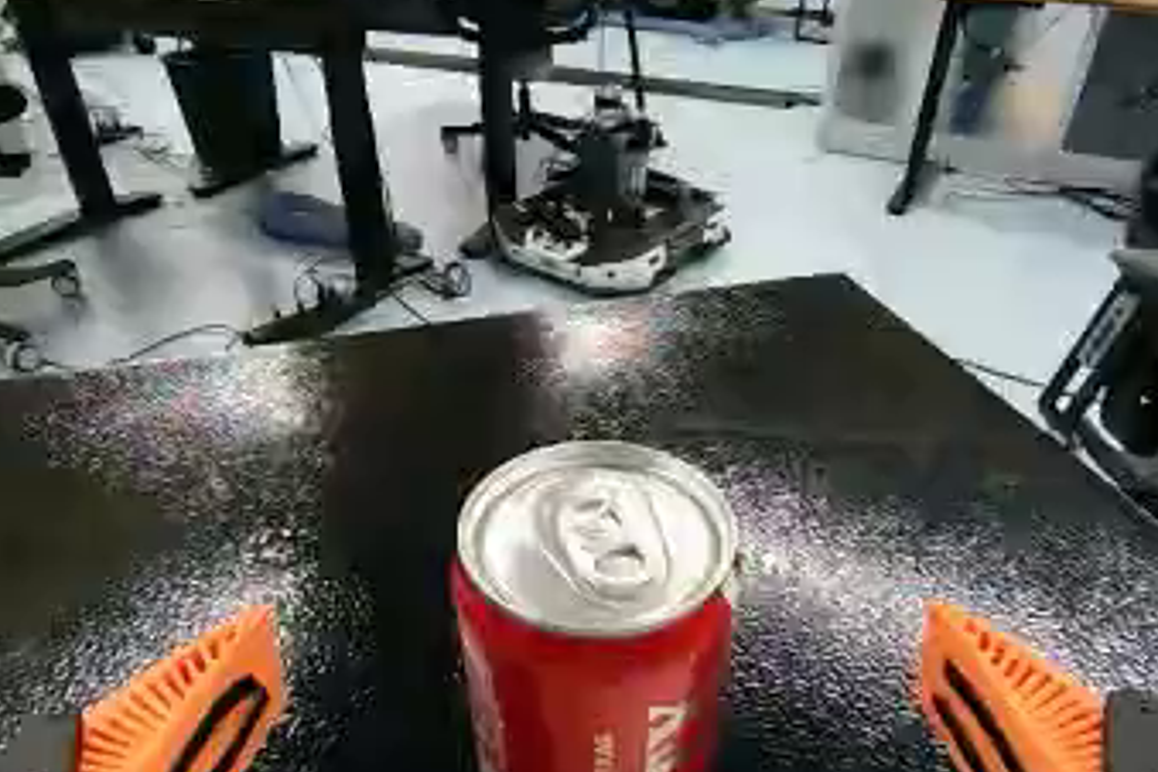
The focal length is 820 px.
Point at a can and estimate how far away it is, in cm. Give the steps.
Pixel: (592, 568)
Edge pixels: (466, 676), (722, 676)
Span in the image = 722 - 466 = 256 px
Real span ~ 5.1 cm
Distance from the camera = focal length * real span / span in the image = 820 * 5.1 / 256 = 16.3 cm
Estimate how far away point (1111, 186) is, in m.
2.96
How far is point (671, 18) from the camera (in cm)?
543.0
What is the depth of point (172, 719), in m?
0.14
